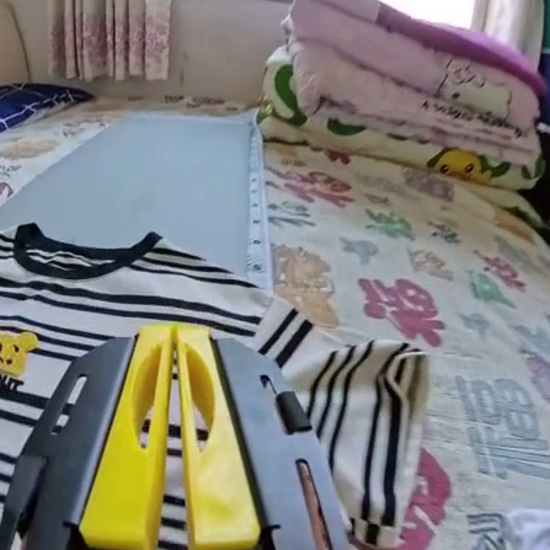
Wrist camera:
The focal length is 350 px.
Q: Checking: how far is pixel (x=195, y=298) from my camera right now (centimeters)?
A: Roughly 47.8 cm
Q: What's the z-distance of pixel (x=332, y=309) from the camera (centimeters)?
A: Roughly 56.8 cm
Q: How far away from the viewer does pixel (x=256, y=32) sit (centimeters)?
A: Roughly 174.4 cm
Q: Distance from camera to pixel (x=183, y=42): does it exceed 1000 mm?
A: Yes
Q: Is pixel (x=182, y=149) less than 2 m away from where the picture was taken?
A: Yes
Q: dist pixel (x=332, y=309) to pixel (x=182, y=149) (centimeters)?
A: Roughly 77.9 cm
